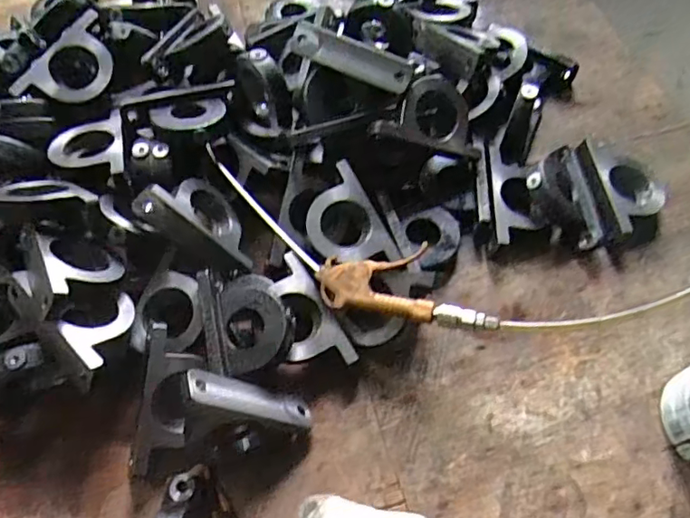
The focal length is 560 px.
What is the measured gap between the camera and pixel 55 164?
0.675 metres

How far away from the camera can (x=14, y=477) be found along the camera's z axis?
23.21 inches

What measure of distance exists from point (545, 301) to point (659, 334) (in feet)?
0.450

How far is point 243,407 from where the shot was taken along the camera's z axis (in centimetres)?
54.7

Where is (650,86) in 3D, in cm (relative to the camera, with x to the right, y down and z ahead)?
(47.3, -26.7, 87.1)

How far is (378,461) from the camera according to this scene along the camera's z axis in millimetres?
595

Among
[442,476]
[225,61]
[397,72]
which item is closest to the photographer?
[442,476]

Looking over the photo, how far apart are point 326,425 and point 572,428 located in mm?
269

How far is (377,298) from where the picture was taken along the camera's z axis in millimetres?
612

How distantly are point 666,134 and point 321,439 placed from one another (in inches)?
24.79

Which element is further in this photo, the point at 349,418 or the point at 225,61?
the point at 225,61

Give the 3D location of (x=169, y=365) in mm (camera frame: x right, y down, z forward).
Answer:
(-184, 112, 592)

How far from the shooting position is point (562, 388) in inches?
24.95

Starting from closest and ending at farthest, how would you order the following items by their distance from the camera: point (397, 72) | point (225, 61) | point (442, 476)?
1. point (442, 476)
2. point (397, 72)
3. point (225, 61)

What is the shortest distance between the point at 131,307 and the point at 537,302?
47.4 centimetres

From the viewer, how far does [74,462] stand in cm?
59.2

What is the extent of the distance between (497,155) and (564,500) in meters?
0.429

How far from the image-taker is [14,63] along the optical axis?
726 mm

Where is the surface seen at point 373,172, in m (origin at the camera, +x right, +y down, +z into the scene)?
(0.038, -0.115, 0.750)

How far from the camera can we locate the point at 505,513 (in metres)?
0.572

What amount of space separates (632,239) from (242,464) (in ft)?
1.813

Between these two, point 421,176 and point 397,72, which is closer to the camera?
point 397,72
